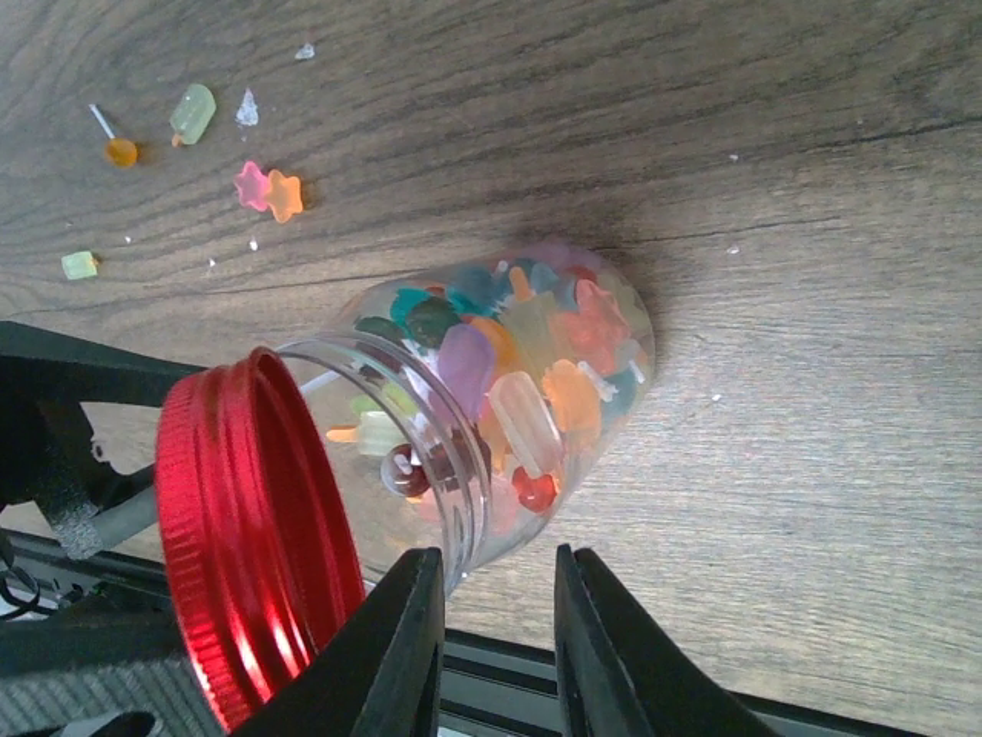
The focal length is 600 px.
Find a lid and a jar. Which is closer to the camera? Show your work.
Lid: at (264, 576), depth ≈ 8.8 cm
Jar: at (468, 387), depth ≈ 13.4 cm
Compare the depths: 8.8 < 13.4
Closer to the camera: lid
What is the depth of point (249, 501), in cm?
9.1
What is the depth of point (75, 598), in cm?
46.8
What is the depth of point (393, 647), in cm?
6.4
